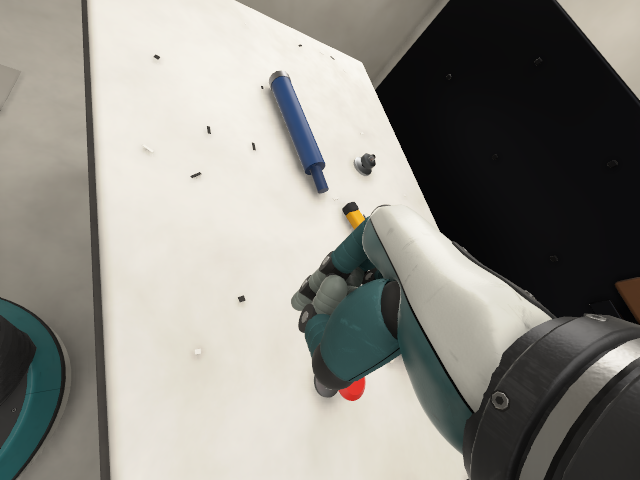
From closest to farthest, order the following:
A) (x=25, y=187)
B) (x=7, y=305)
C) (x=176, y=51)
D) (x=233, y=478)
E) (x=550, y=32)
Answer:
1. (x=233, y=478)
2. (x=176, y=51)
3. (x=7, y=305)
4. (x=550, y=32)
5. (x=25, y=187)

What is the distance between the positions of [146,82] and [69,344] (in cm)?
88.2

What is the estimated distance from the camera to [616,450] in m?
0.040

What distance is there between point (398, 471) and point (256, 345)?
13.54 inches

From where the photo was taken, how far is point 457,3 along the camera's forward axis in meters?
1.073

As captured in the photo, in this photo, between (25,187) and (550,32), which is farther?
(25,187)

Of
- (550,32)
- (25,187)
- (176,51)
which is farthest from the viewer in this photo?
(25,187)

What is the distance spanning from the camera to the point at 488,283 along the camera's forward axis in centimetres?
7.7

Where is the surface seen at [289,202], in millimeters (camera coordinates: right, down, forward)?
(-68, -83, 589)

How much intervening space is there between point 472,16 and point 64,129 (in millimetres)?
1723

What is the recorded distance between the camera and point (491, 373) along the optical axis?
0.062 meters

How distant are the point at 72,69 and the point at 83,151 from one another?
466mm

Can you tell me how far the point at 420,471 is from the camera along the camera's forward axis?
1.621 ft

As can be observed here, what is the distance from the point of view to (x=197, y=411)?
0.353 m

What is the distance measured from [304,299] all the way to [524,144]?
1.105 m

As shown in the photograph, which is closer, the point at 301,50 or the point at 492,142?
the point at 301,50

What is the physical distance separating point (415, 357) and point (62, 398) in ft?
3.358

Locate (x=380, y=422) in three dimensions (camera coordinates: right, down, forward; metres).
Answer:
(0.112, 0.338, 0.491)

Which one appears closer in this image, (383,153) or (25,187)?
(383,153)

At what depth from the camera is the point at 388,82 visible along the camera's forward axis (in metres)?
1.360

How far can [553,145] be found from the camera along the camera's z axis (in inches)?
34.06

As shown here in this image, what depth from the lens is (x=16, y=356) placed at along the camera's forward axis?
21.75 inches

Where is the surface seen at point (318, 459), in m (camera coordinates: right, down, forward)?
(-0.002, 0.338, 0.409)
